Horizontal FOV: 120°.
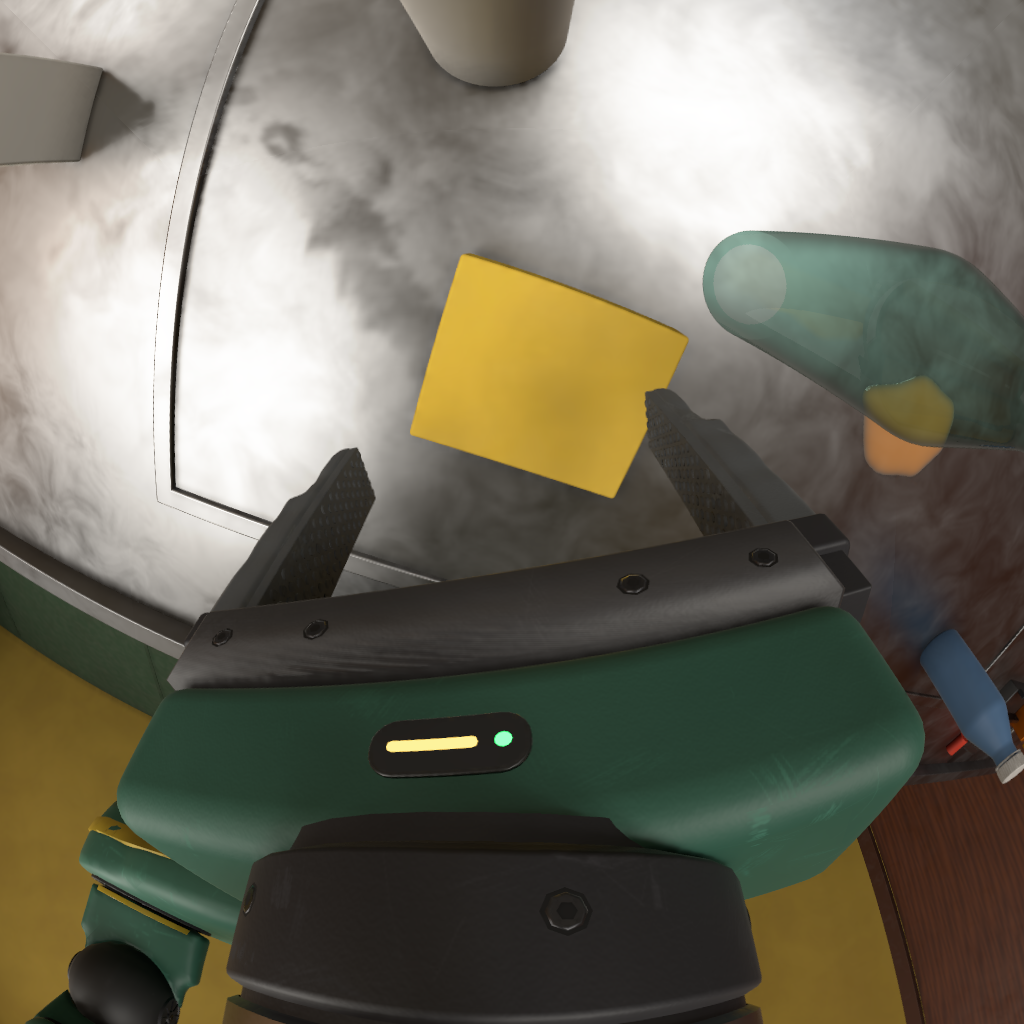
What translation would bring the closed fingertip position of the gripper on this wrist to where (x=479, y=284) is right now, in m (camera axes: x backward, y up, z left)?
(-0.030, 0.083, 0.012)

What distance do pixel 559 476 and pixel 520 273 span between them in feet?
0.36

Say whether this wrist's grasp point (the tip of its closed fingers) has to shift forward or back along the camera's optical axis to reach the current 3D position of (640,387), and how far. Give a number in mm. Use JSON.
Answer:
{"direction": "forward", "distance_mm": 54}

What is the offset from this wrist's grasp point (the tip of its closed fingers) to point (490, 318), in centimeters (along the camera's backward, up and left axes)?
(-3.9, 6.8, 0.7)

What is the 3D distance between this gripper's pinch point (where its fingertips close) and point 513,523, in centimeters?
13.3

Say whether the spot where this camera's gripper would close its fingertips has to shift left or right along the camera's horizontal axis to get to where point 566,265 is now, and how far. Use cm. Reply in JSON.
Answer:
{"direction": "right", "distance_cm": 3.1}

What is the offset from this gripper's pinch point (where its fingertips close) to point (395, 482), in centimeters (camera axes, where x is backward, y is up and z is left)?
(-11.6, -0.7, 7.0)

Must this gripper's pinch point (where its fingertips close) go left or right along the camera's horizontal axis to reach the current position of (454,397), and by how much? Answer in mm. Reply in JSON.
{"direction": "left", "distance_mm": 26}

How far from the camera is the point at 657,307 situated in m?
0.24

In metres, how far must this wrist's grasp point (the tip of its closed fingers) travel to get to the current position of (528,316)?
0.08

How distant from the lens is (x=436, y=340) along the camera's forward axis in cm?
23.0

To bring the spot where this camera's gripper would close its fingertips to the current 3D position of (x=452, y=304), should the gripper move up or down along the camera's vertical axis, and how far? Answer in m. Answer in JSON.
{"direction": "up", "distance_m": 0.075}

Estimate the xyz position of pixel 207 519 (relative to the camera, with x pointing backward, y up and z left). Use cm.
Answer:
(-31.5, -0.6, 22.6)

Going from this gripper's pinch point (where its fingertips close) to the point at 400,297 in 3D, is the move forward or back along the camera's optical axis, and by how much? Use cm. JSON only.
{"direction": "forward", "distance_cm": 5.6}

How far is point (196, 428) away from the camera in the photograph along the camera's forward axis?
0.28 meters

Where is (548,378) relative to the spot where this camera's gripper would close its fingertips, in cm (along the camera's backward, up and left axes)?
(-5.4, 4.2, -2.2)

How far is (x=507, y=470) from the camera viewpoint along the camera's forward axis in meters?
0.29

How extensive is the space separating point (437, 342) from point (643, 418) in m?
0.11

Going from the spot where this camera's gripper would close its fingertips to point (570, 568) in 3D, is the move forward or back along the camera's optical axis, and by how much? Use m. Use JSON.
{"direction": "back", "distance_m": 0.109}

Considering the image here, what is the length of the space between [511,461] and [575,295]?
0.09 meters
